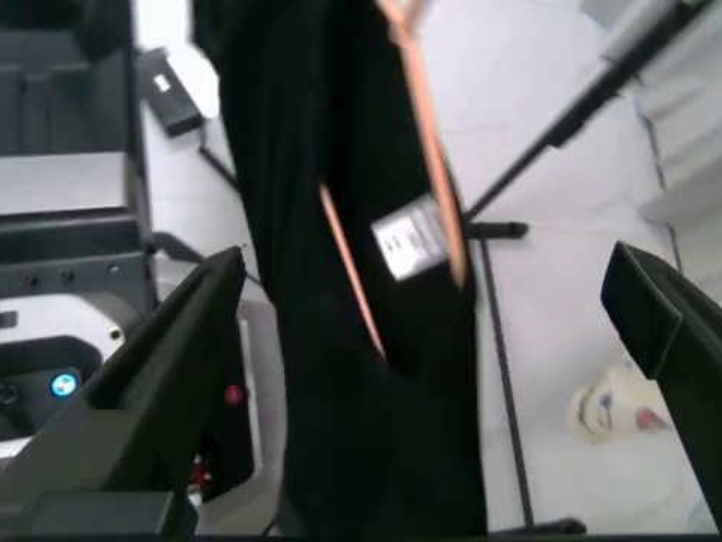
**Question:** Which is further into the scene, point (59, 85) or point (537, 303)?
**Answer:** Point (537, 303), I'd say.

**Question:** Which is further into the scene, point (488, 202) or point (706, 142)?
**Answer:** Point (706, 142), I'd say.

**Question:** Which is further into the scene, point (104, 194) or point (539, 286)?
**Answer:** Point (539, 286), I'd say.

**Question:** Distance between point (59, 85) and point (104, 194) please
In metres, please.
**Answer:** approx 0.11 m

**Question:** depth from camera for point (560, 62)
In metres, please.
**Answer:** Estimated at 1.48 m.

